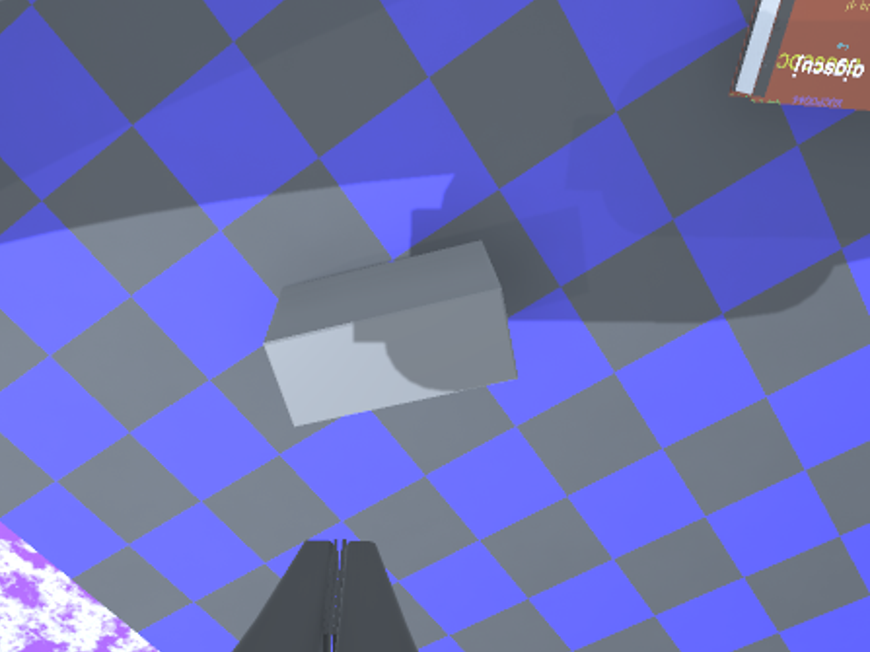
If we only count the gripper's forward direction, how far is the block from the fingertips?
10 centimeters.
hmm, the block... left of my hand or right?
Right.
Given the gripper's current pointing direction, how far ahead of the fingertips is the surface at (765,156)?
16 centimeters.
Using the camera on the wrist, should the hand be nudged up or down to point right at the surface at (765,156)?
Up.
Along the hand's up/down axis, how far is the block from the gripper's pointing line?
Up by 1 centimeter.
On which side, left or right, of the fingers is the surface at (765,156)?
Right.
